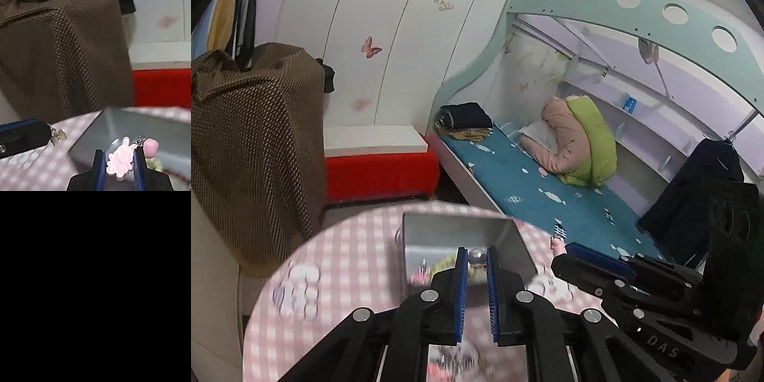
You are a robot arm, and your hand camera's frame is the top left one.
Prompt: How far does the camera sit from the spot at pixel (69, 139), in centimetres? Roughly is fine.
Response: About 36 cm from the camera.

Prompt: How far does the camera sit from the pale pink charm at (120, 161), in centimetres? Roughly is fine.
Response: 13 cm.

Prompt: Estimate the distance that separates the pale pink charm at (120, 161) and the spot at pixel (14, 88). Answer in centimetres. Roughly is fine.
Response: The distance is about 97 cm.

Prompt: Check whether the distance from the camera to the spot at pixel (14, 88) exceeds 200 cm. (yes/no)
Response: no

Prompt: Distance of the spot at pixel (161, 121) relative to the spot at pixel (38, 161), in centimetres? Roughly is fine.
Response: I get 20 cm.

